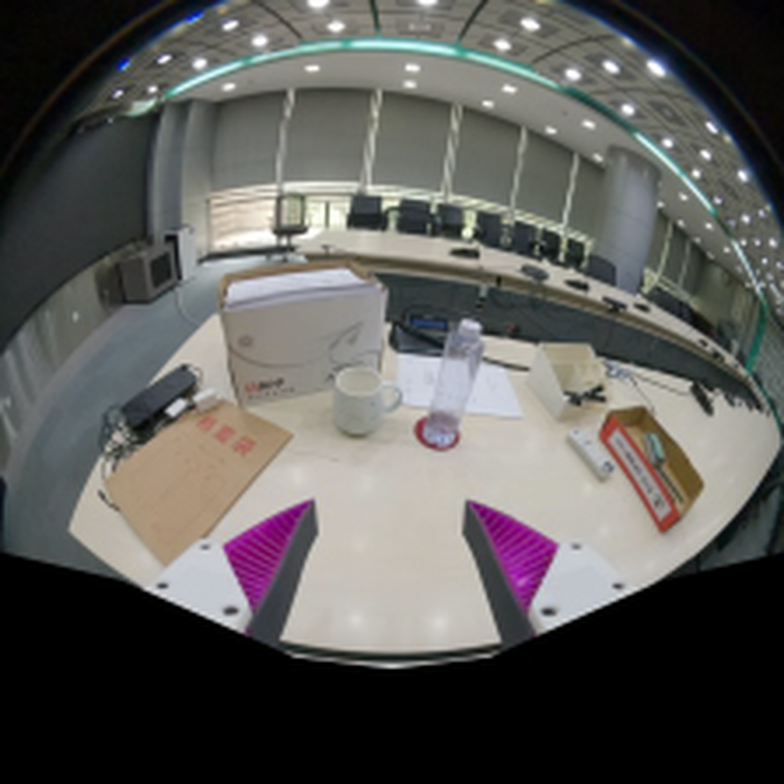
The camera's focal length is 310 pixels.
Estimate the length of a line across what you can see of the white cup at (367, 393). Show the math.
Physical span ≈ 11.5 cm
Opposite edges: (367, 369), (367, 432)
Apparent span = 432 − 369 = 63 px
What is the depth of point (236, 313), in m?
0.453
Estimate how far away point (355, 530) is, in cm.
40.9
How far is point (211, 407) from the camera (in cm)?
55.3
